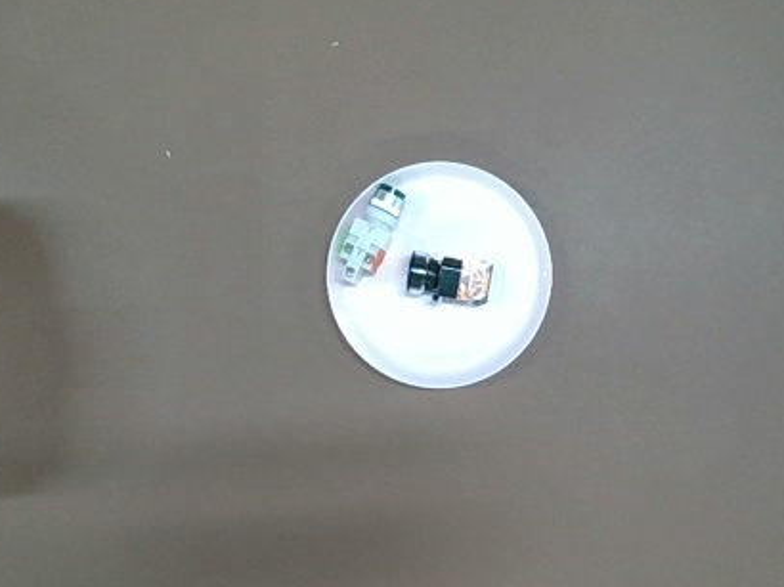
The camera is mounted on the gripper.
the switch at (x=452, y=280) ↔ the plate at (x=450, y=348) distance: 6.2cm
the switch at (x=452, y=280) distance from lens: 59.6cm
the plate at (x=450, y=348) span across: 18.6cm
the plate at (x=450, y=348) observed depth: 62.5cm
